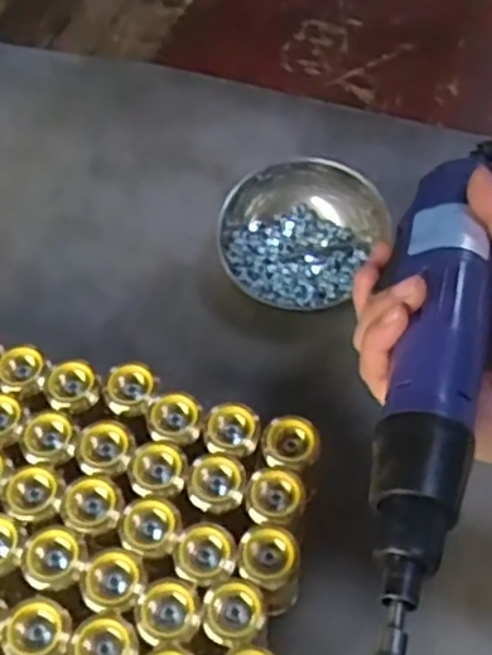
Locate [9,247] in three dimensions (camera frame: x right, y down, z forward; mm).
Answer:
(-173, -58, 568)

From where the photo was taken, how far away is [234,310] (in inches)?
21.16

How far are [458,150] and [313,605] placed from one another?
0.389 meters

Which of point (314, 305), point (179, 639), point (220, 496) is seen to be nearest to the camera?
point (179, 639)

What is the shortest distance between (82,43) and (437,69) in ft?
1.063

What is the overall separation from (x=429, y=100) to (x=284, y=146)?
158mm

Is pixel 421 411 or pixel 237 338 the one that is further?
pixel 237 338

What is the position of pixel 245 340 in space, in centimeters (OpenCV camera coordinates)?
(0.0, 0.9, 52.2)

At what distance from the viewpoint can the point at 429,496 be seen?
0.269m

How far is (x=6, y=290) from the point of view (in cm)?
55.2

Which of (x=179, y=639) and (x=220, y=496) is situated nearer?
(x=179, y=639)

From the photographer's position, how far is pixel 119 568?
0.378 meters

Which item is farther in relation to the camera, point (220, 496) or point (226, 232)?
point (226, 232)

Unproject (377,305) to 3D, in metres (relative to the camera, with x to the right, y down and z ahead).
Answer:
(0.057, -0.009, 0.329)

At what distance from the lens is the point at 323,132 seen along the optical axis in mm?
631

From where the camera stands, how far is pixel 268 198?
54.2 cm

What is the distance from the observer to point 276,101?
65.4 centimetres

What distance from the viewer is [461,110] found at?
2.149ft

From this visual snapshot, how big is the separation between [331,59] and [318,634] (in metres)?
0.491

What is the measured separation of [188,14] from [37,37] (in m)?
0.143

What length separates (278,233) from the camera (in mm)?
541

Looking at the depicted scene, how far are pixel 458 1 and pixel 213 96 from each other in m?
0.262

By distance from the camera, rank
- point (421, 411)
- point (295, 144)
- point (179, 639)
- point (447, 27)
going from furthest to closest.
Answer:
point (447, 27)
point (295, 144)
point (179, 639)
point (421, 411)
